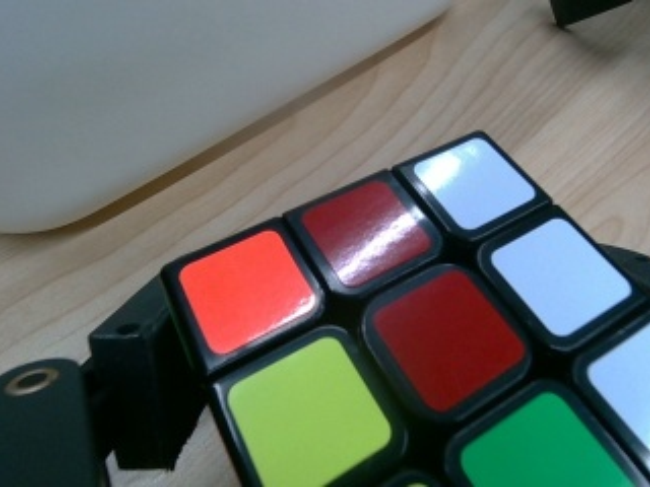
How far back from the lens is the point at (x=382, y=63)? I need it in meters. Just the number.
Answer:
0.21
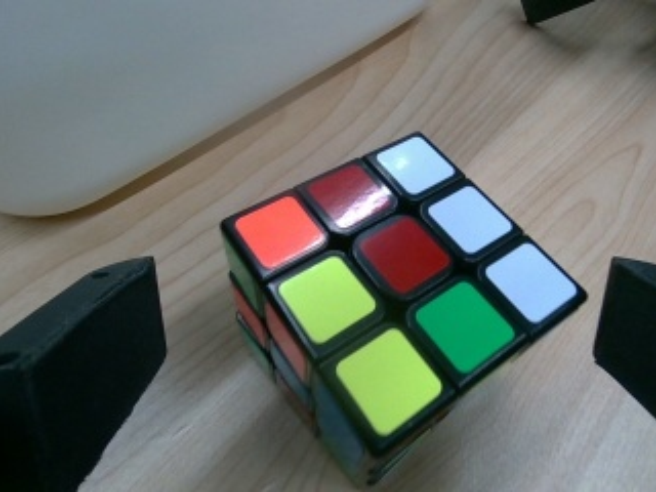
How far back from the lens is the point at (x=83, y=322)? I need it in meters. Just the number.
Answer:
0.07
